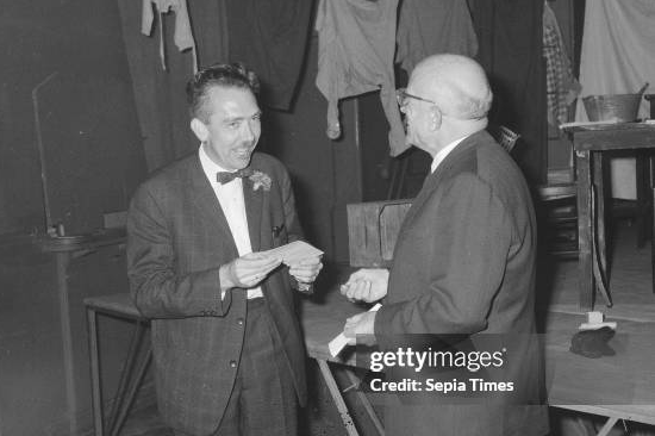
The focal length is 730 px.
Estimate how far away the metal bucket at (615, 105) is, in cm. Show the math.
Endpoints: (582, 104), (642, 100)
Real size ~ 27.4 cm
Apparent size = sqrt((642 - 582)**2 + (104 - 100)**2) = 60 px
Depth = focal length * real size / apparent size = 730 * 27.4 / 60 = 333.4 cm
